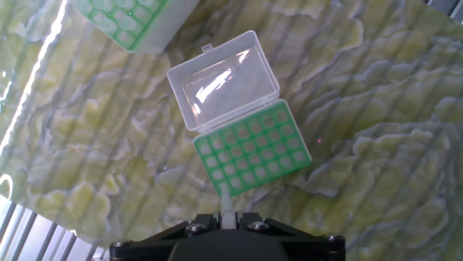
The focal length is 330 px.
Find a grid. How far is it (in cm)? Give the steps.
Position in the image: (253, 151)
Edge pixels: (207, 170), (298, 131)
Size in pixels = sqrt((298 - 207)**2 + (170 - 131)**2) = 99 px
Real size ~ 12.1 cm
Depth = focal length * real size / size in pixels = 330 * 12.1 / 99 = 40.3 cm
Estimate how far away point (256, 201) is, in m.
0.55
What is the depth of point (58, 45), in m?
0.52
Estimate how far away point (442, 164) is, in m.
0.52
